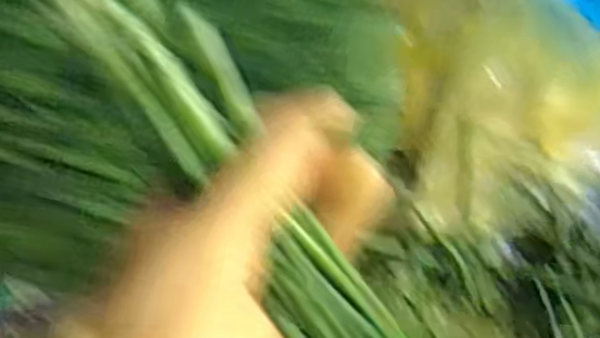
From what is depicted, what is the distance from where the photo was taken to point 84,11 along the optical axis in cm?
28.4

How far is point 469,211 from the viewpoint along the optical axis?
0.563m

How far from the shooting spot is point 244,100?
310 mm

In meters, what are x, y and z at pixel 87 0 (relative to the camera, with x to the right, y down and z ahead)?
(-0.075, -0.060, 0.285)

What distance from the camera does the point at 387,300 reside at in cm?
55.7

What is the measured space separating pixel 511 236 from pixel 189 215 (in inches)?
13.17

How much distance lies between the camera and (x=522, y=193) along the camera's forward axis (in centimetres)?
56.5

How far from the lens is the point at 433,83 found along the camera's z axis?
55.3 centimetres

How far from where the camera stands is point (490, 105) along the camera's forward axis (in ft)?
1.771

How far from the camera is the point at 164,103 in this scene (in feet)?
0.969

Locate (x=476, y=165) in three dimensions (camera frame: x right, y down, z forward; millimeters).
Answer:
(126, -2, 557)

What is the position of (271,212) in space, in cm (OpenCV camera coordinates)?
(-1.1, 1.7, 30.5)

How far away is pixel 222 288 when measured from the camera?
29.1cm
